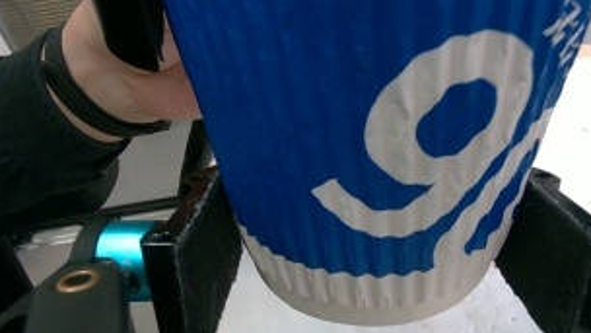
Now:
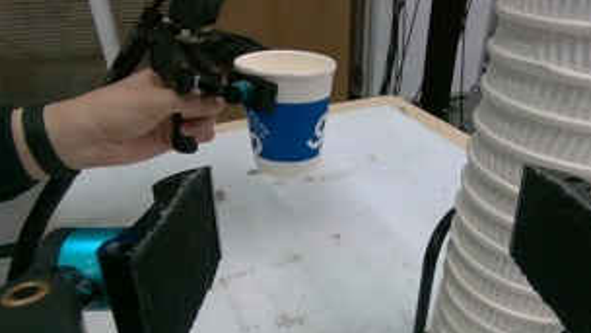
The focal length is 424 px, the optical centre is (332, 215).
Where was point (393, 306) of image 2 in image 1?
out of view
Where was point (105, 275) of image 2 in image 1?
on the gripper
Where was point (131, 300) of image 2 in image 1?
on the gripper
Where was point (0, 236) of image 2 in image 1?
[167, 188]
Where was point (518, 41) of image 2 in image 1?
out of view
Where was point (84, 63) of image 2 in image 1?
hidden
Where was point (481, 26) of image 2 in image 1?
out of view
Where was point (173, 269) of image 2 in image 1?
on the gripper
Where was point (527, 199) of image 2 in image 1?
on the gripper
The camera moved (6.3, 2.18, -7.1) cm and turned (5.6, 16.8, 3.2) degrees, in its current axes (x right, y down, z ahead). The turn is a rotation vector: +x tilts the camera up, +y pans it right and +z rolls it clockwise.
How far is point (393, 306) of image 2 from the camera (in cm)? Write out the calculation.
In image 1: out of view, so can't triangulate
Depth ~ 34.4 cm
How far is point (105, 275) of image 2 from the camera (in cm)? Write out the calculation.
In image 1: it moves with the camera, so can't triangulate
Depth ~ 6.8 cm
